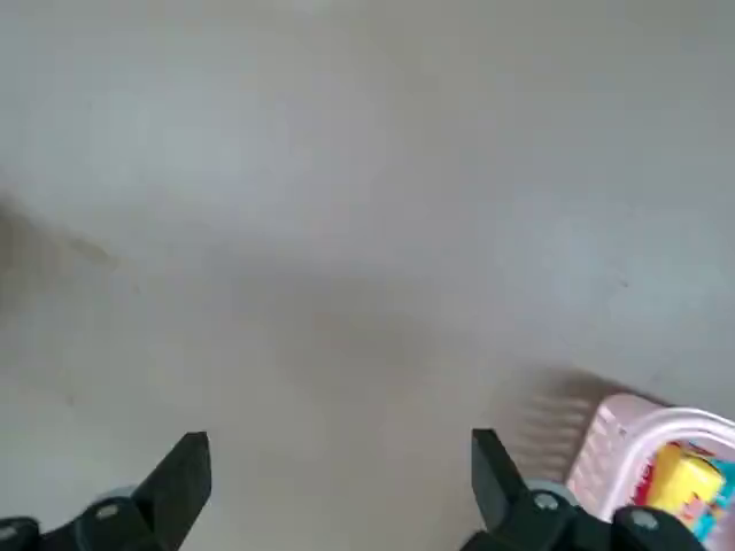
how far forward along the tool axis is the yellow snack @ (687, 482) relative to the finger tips It's 195 mm.
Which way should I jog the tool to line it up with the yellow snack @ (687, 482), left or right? Right, judging by the image.
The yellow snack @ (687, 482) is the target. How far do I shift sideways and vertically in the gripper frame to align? Move the gripper 270 mm right and 138 mm down.
